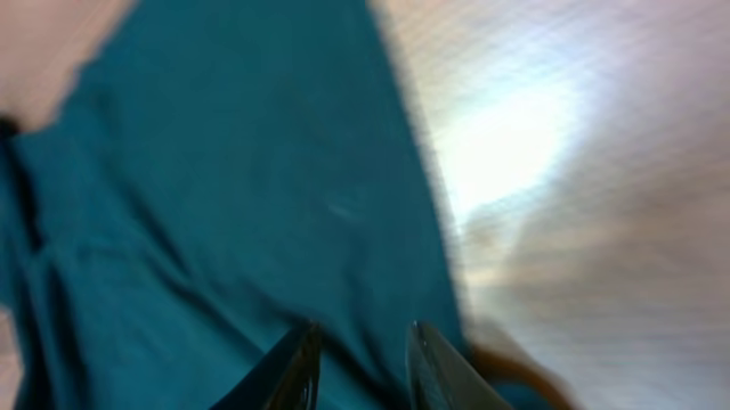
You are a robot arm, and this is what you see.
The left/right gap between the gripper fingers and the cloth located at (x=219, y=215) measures 3.7 inches to the left.
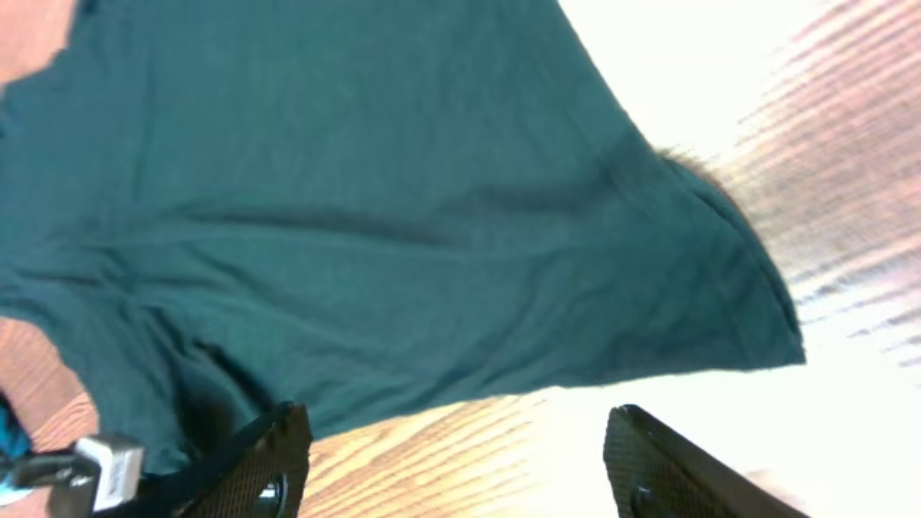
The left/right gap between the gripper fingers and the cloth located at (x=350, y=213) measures 2.7 inches to the left.
